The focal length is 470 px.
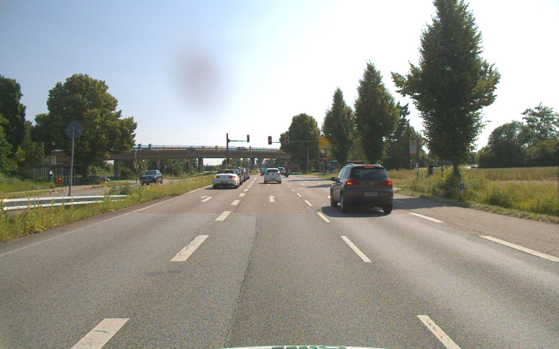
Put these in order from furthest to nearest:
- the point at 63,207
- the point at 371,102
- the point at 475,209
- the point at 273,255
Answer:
the point at 371,102
the point at 475,209
the point at 63,207
the point at 273,255

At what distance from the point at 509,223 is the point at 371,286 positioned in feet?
29.8

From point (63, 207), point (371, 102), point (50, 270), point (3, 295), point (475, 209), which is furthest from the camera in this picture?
point (371, 102)

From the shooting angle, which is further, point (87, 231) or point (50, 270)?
point (87, 231)

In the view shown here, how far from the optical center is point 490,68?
2699 cm

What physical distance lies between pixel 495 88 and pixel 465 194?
5.76 metres

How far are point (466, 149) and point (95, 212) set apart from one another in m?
20.5

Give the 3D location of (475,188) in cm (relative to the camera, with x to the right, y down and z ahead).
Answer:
(1005, 83, 2476)

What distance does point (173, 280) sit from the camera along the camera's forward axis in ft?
21.2

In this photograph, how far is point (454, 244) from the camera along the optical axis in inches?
386

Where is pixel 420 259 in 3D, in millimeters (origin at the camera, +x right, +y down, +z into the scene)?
(2374, 1460, 8165)

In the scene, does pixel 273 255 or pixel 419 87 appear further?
pixel 419 87

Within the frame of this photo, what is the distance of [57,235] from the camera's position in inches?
422

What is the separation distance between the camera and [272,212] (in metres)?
16.5

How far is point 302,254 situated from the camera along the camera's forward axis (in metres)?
8.56

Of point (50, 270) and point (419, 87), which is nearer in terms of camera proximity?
point (50, 270)

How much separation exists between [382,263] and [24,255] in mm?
6251

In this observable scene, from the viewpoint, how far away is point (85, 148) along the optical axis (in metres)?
60.2

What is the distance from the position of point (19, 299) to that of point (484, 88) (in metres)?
24.8

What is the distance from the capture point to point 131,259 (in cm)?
800

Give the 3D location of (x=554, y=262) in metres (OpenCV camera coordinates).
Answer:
(4.51, 1.45, 7.86)

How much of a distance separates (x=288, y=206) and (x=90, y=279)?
13.4 metres

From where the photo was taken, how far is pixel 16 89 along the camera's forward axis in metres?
55.9
